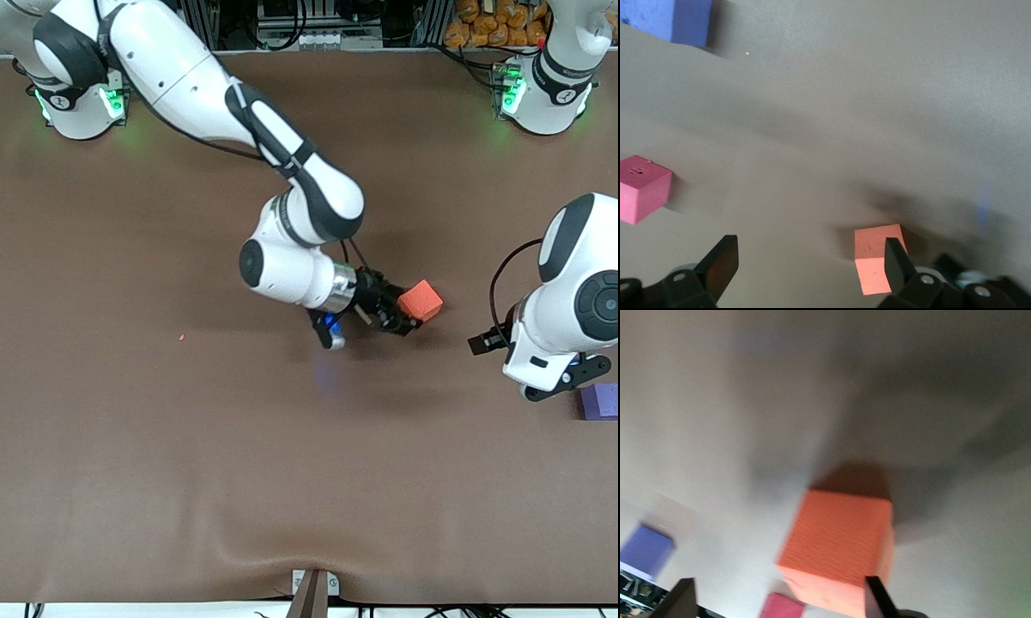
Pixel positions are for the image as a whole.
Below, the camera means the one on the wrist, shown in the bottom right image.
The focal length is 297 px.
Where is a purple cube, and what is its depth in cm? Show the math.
Position in the image: (644, 550)
Opposite edges: (627, 539), (664, 565)
Size in pixels = √((664 - 627)² + (565 - 539)²) = 45 px
Real size ≈ 6.9 cm
Depth = focal length × real size / size in pixels = 297 × 6.9 / 45 = 45.5 cm
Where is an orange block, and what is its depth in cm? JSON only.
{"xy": [841, 547], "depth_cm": 17.1}
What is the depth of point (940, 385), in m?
0.121
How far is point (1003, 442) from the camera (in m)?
0.129
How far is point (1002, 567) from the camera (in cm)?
20.0
